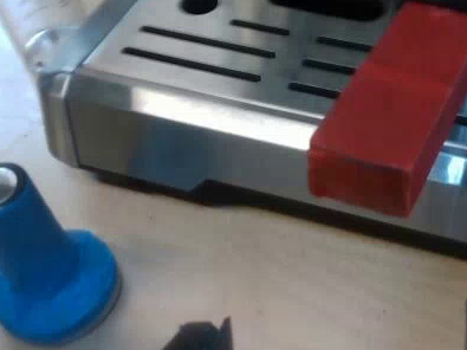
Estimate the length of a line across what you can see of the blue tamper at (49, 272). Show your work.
Actual size: about 7.4 cm
Endpoints: (15, 164), (71, 340)
Size in pixels = sqrt((71 - 15)^2 + (340 - 164)^2) = 185 px
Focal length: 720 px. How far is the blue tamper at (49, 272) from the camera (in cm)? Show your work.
Depth = focal length * actual size / size in pixels = 720 * 7.4 / 185 = 28.8 cm
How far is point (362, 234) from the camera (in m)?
0.32
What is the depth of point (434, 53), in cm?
15.3
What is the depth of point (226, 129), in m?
0.29
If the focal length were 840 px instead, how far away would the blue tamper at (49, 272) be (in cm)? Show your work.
Depth = focal length * actual size / size in pixels = 840 * 7.4 / 185 = 33.6 cm
